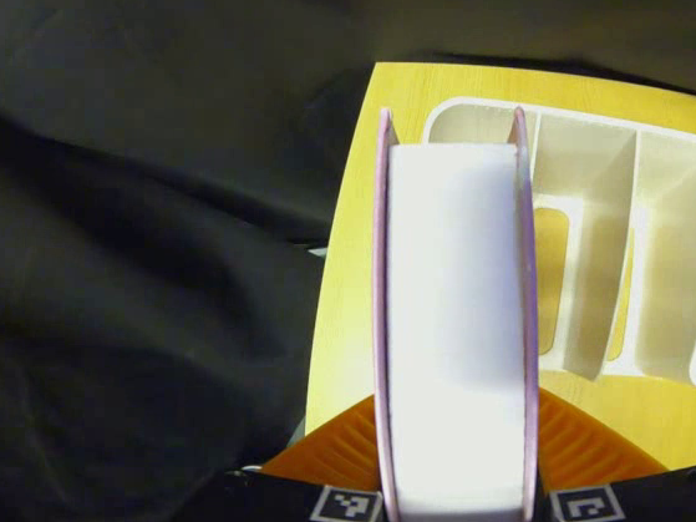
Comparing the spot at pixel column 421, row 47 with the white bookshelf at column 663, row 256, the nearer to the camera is the white bookshelf at column 663, row 256.
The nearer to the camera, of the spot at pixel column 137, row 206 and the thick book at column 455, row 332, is the thick book at column 455, row 332.
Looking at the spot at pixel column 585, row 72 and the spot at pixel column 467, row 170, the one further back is the spot at pixel column 585, row 72.
